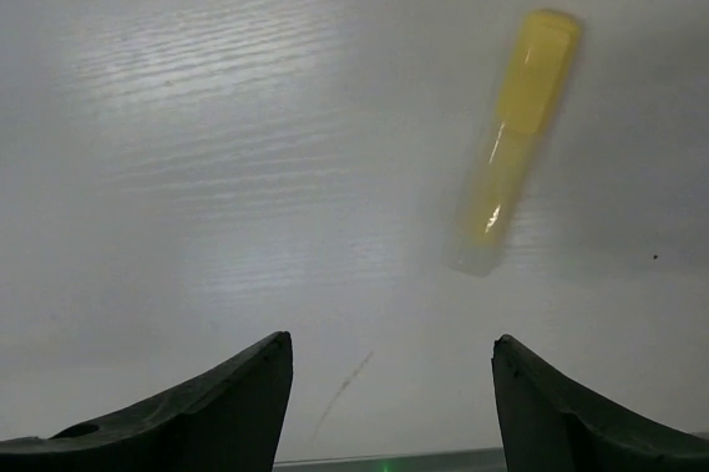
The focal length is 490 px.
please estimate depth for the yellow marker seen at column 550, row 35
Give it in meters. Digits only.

0.189

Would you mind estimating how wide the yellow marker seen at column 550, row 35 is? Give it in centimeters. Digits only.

2.1

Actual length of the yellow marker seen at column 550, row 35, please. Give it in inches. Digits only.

4.8

